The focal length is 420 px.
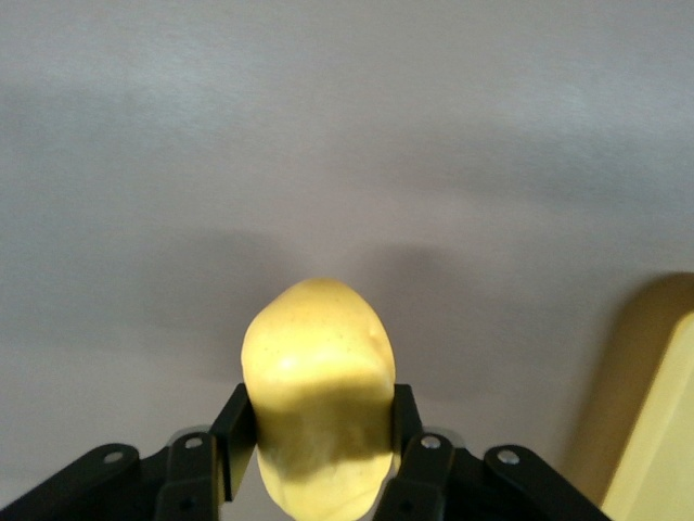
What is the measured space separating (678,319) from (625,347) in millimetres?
35

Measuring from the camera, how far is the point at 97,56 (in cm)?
20.1

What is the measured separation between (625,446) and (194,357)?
0.803ft

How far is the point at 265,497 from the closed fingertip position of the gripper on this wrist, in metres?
0.154

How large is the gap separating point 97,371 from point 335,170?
19.2cm

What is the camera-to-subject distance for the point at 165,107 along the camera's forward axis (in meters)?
0.206

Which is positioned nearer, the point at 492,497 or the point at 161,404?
the point at 492,497

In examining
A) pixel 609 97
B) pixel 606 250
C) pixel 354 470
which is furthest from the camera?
pixel 606 250

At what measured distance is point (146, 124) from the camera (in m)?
0.209

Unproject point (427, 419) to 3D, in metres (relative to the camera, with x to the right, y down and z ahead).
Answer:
(0.046, 0.093, 0.251)

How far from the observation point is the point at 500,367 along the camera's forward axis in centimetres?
23.8

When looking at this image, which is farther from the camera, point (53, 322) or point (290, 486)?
point (53, 322)

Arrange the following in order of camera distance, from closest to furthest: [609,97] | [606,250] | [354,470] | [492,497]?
1. [492,497]
2. [354,470]
3. [609,97]
4. [606,250]

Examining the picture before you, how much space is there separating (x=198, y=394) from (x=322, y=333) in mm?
160

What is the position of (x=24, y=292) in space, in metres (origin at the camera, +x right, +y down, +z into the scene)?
(-0.190, 0.016, 0.243)

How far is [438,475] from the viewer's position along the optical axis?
10.0 cm

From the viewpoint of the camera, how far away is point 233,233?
224mm

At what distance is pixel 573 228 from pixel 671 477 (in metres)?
0.149

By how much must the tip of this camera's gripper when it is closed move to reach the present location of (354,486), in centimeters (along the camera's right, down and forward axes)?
(1.2, 1.0, -2.7)

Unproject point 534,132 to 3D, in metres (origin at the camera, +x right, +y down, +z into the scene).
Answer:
(0.087, -0.063, 0.199)

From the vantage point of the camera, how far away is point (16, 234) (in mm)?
232

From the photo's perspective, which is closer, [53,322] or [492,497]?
[492,497]

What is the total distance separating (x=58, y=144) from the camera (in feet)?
0.706

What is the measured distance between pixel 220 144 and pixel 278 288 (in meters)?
0.080

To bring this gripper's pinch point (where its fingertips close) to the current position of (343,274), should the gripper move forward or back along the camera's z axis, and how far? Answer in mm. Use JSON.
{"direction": "forward", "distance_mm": 62}

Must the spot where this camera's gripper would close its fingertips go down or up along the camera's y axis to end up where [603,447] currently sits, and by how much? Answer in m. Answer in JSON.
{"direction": "down", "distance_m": 0.041}

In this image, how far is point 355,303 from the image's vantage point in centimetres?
14.7
